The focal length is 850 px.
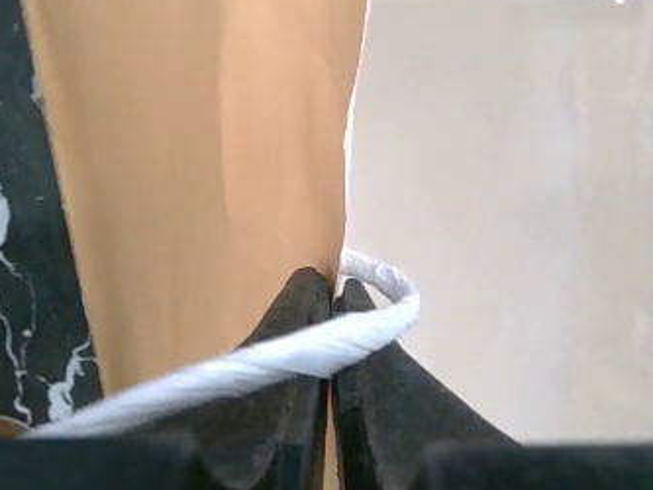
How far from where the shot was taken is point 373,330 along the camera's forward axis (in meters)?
0.109

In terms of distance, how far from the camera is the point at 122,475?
0.035 metres

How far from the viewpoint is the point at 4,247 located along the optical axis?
0.408 meters

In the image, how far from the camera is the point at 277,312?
12.1 centimetres

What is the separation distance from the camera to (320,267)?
0.494 feet

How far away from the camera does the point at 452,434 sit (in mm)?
80
